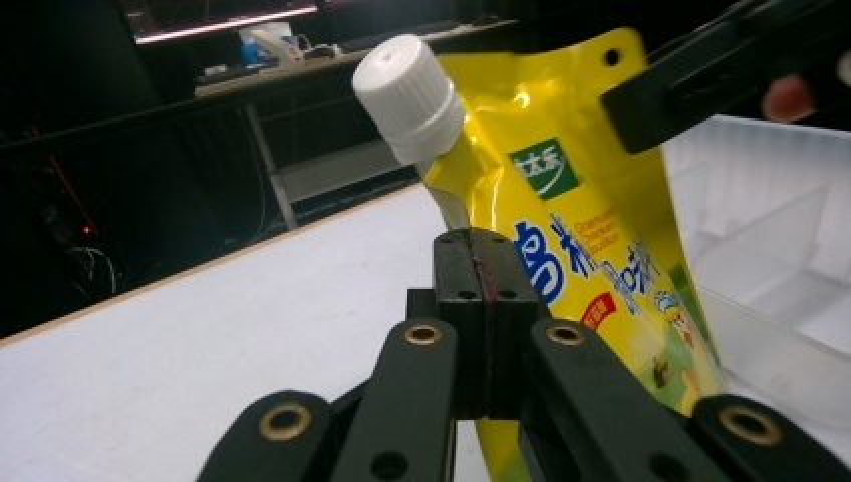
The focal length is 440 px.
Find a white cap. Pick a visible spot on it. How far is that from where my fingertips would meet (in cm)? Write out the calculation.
Where the fingertips would meet: pixel (462, 270), depth ≈ 11.4 cm
White cap: pixel (406, 95), depth ≈ 8.9 cm
Ahead = object depth - fingertip depth = 8.9 - 11.4 = -2.5 cm
Right of the fingertips ≈ -1.4 cm
Down from the fingertips ≈ -3.7 cm
Straight-line distance = sqrt(ahead^2 + right^2 + down^2) = sqrt((-2.5)^2 + (-1.4)^2 + (-3.7)^2) = 4.7 cm
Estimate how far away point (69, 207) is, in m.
1.597
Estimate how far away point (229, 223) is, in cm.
173.2
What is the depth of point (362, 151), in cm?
178.4
